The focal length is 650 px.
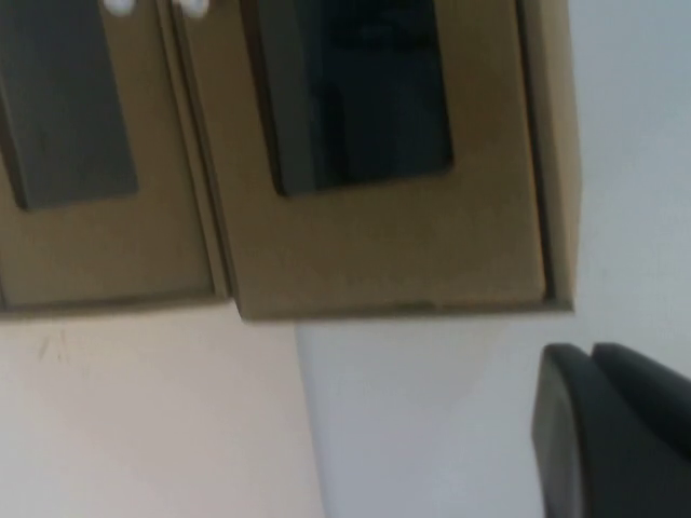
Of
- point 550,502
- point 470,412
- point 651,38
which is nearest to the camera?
point 550,502

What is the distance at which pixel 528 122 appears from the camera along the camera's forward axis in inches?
8.84

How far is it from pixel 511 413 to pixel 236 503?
0.25 metres

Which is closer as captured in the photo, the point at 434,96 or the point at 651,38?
the point at 434,96

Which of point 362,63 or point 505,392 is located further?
point 505,392

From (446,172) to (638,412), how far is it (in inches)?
6.26

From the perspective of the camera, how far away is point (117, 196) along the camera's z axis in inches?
11.76

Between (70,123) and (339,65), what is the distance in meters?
0.14

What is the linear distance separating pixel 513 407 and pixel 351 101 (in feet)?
1.31

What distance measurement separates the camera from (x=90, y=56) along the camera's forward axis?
0.29 metres

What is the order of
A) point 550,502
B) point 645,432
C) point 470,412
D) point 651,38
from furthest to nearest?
point 470,412
point 651,38
point 550,502
point 645,432

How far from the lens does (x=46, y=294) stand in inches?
12.77

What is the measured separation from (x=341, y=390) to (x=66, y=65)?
16.86 inches

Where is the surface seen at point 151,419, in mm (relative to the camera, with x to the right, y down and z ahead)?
(-127, 105, 451)

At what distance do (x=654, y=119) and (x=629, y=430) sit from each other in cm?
45.7

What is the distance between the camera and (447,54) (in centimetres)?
23.1

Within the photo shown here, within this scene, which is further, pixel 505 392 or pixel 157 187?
pixel 505 392

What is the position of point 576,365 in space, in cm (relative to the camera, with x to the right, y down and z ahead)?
(3.8, 1.6, 10.3)

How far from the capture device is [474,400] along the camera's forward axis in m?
0.59

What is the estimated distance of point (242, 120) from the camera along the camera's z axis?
0.871ft

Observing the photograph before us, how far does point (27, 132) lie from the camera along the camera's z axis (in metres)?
0.32

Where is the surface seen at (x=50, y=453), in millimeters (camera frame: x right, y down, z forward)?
(-161, 105, 369)

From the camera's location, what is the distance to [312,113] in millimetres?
258
